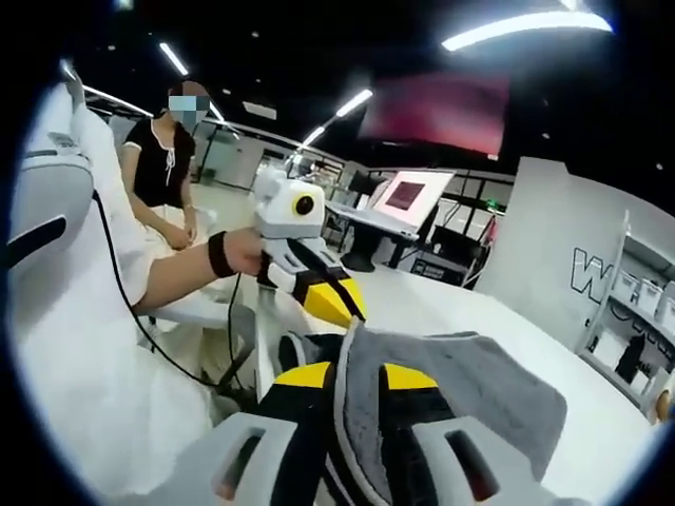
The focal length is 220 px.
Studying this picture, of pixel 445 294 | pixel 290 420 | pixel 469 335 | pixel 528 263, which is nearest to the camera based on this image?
pixel 290 420

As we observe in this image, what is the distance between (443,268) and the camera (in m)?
2.455

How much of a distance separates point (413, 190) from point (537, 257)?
2.425 metres

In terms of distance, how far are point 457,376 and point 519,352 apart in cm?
33.8

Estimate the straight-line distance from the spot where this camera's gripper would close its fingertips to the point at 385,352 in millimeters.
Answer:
125

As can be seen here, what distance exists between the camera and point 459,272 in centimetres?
258.4

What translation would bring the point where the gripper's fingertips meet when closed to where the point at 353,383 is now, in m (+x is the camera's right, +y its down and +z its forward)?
(-0.007, 0.053, 0.054)

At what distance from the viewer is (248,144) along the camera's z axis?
15.269ft

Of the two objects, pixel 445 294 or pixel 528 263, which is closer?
pixel 445 294

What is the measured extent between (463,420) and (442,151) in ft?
2.345

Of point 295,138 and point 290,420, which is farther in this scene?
point 295,138

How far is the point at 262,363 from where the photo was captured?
0.169 m

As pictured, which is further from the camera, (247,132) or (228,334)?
(247,132)

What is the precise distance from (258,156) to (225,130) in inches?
53.24

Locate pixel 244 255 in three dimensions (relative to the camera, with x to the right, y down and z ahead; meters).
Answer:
(-0.123, -0.009, 0.240)

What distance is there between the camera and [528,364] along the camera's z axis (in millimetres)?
338

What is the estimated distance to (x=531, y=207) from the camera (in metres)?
2.106

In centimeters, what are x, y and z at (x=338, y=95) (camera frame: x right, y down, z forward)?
(-18.9, -274.0, 288.0)

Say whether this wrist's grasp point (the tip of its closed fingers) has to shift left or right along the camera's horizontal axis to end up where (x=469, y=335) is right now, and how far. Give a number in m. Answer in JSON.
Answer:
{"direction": "right", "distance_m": 0.190}

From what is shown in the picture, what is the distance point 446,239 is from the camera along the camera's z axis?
304.4 centimetres

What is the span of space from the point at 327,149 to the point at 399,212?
4.875m

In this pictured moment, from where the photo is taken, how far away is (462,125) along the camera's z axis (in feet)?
1.685

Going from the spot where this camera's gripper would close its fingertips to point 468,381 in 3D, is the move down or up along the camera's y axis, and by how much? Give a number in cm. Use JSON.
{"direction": "down", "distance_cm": 8.2}

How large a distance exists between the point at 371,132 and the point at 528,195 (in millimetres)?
2671

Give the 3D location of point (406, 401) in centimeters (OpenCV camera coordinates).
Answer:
(2.1, 5.2, 7.0)

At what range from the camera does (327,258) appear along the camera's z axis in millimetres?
245

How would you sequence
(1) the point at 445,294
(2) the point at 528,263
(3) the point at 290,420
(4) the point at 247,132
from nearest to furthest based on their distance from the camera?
1. (3) the point at 290,420
2. (1) the point at 445,294
3. (2) the point at 528,263
4. (4) the point at 247,132
